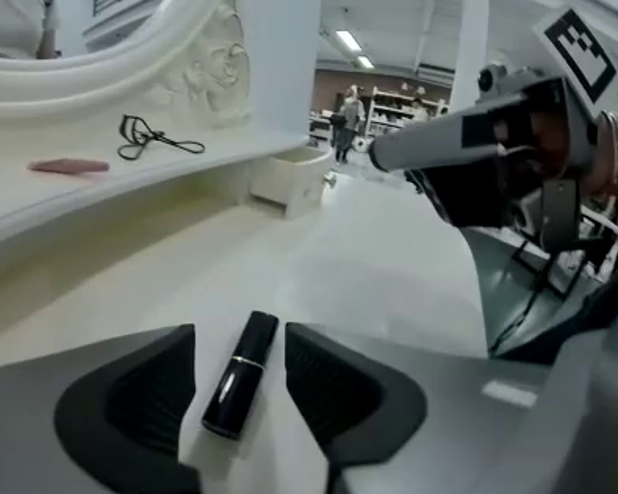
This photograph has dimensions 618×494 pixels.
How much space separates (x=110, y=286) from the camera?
15.1cm

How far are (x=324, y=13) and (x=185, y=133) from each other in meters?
4.006

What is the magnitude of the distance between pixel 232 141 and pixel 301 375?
0.920ft

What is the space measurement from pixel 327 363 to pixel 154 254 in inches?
7.75

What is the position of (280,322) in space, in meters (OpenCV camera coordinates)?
(-0.020, 0.057, 0.175)

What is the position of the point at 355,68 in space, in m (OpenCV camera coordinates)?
(1.013, -3.159, 3.607)

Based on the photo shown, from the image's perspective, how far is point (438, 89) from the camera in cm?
377.7

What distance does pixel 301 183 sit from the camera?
29.3 cm

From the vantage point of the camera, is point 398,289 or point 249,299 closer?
point 249,299

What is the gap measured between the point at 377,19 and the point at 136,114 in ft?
13.629

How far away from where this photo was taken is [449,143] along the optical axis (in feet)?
0.426

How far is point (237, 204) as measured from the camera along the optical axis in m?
0.319

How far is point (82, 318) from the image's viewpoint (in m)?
0.121

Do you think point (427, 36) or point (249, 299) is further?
point (427, 36)

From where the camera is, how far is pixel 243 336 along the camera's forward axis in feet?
0.451

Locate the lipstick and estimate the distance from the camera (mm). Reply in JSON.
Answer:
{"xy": [240, 374], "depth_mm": 118}

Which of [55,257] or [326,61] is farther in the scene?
[326,61]

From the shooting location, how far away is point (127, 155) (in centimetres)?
15.4
